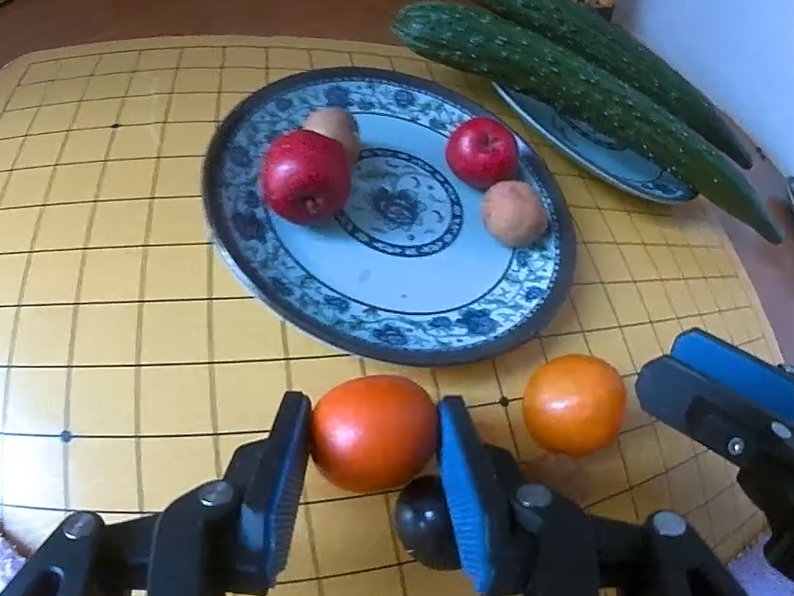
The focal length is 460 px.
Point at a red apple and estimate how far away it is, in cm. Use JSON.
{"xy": [306, 167], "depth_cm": 14.1}
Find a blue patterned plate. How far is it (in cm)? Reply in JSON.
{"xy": [407, 279], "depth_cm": 16.2}
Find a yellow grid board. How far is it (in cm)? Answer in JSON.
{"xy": [78, 357], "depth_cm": 12.3}
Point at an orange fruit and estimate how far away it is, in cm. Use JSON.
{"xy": [573, 404], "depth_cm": 12.4}
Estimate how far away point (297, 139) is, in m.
0.143
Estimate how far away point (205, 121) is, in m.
0.185
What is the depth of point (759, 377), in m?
0.112
